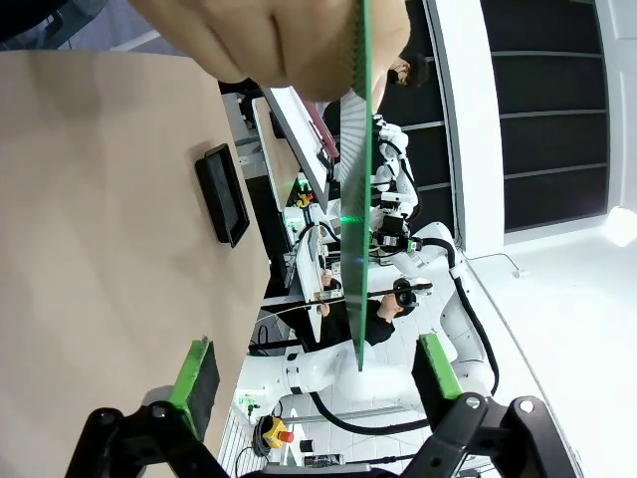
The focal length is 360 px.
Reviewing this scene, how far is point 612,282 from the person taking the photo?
3.388 m

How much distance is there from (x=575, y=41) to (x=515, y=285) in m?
3.665

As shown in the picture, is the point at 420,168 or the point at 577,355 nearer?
the point at 577,355

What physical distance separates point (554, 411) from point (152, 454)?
3.264 meters

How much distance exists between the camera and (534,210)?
4740 millimetres

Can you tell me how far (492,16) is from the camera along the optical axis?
3.613m

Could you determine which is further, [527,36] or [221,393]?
[527,36]

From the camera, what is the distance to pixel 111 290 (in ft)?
1.141

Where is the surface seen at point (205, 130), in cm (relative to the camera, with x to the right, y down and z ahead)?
(-22.7, -23.0, 68.4)

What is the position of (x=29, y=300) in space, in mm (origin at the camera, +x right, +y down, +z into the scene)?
(-239, 46, 228)

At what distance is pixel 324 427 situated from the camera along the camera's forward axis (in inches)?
117.11

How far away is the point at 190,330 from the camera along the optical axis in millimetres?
505

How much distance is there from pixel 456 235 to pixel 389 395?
4554 millimetres

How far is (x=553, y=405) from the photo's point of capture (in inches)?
92.40

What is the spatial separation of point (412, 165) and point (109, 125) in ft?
15.249

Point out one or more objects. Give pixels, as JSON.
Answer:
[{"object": "PCB", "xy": [360, 199]}]

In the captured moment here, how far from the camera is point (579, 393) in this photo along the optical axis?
234.0 centimetres

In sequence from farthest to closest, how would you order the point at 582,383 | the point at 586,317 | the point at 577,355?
the point at 586,317 > the point at 577,355 > the point at 582,383
